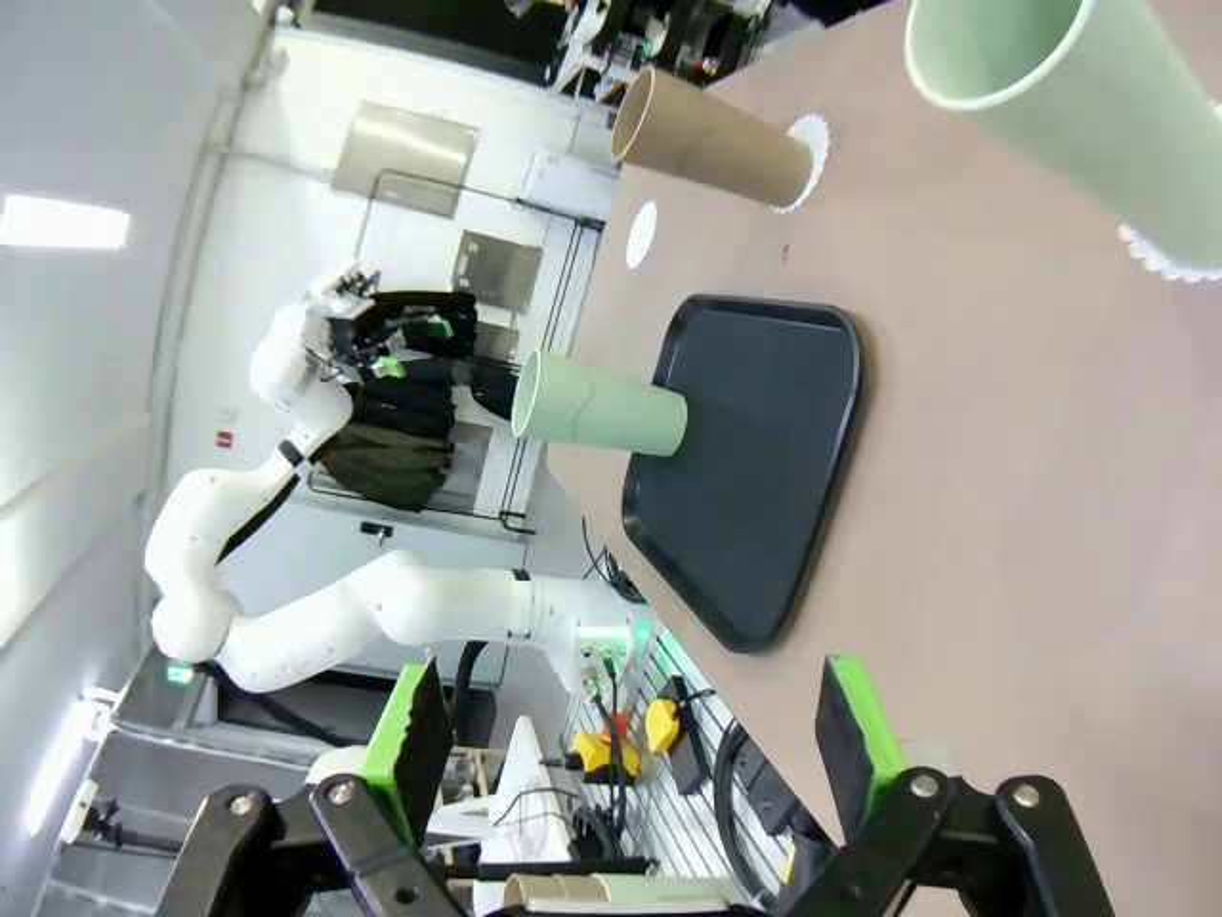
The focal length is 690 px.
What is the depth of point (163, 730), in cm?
300.0
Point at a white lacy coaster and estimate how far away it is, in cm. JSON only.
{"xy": [812, 132], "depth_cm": 53.8}
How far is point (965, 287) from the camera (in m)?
0.360
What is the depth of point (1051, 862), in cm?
7.1
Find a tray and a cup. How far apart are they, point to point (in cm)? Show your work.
Tray: at (728, 516), depth ≈ 57.3 cm
Cup: at (566, 402), depth ≈ 61.9 cm
Offset across the image ≈ 17.2 cm
Depth offset = 61.9 − 57.3 = 4.6 cm
Total distance = √(offset across the image² + depth offset²) = √(17.2² + 4.6²) = 17.8 cm
